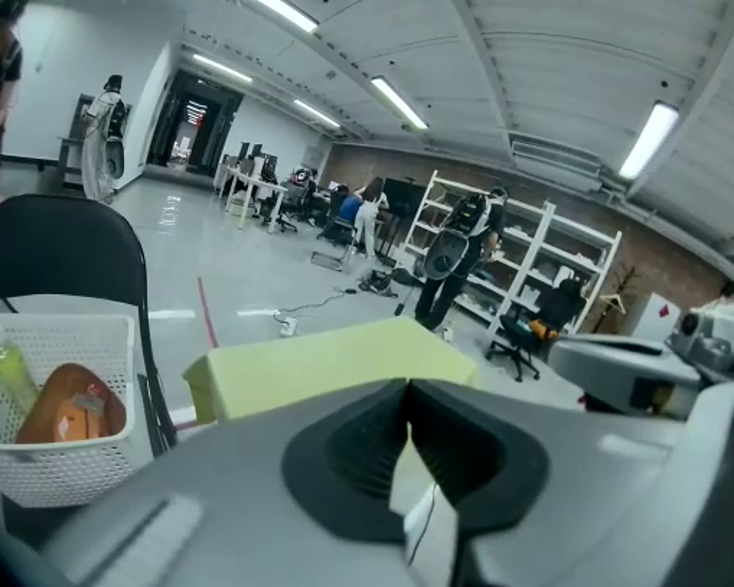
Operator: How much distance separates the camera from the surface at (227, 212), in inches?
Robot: 137.6 in
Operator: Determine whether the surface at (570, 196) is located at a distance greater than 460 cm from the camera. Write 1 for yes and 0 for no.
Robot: 0
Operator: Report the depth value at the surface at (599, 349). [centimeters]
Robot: 9.0 cm
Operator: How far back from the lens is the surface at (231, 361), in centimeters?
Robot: 58.1 cm
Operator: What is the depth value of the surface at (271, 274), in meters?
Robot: 2.140 m
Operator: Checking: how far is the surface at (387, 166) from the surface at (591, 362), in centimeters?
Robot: 552.1 cm
